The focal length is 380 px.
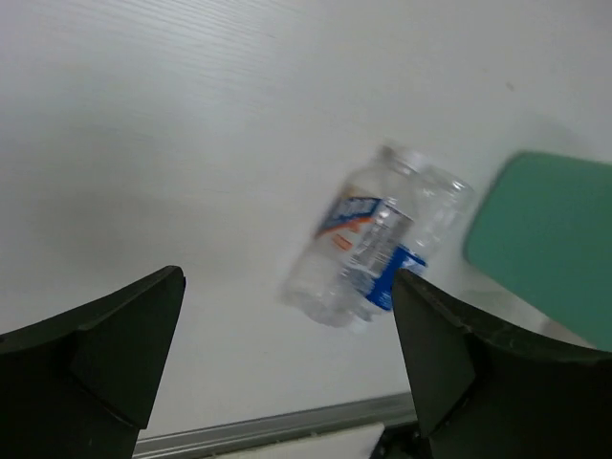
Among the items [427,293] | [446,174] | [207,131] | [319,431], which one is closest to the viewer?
[427,293]

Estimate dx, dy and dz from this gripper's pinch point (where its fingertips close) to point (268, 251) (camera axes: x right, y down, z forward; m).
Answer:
(-0.026, 0.003, 0.243)

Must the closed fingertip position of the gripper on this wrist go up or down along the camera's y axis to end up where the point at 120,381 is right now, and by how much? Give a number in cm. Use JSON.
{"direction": "down", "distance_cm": 2.3}

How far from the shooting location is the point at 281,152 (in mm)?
352

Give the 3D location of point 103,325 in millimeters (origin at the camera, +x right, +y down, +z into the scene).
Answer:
(-48, 23, 92)

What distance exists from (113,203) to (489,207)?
0.454m

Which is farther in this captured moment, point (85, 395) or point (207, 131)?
point (207, 131)

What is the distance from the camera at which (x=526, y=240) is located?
0.451 meters

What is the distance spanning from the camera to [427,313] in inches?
4.16

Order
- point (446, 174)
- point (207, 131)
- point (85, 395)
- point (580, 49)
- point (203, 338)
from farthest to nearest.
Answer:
1. point (580, 49)
2. point (446, 174)
3. point (203, 338)
4. point (207, 131)
5. point (85, 395)

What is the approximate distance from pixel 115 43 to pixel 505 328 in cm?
29.5

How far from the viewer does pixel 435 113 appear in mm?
412

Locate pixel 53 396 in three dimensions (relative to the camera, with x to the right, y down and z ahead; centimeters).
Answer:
(-4.9, 3.2, 7.4)

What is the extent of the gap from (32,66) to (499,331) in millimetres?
308

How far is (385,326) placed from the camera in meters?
0.530

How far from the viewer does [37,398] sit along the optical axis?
0.228 feet

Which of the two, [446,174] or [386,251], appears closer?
[386,251]

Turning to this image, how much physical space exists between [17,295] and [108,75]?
19.2cm

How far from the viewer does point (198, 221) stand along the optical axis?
345mm

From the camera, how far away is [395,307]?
0.143m

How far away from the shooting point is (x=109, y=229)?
313 millimetres

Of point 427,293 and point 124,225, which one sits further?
point 124,225

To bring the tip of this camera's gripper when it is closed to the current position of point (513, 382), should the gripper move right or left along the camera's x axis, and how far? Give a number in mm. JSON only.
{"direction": "right", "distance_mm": 42}

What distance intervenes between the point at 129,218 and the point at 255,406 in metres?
0.302

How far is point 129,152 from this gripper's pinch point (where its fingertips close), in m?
0.211

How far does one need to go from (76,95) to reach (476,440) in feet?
1.003

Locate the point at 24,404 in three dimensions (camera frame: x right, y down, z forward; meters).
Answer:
(-0.049, 0.030, 0.066)
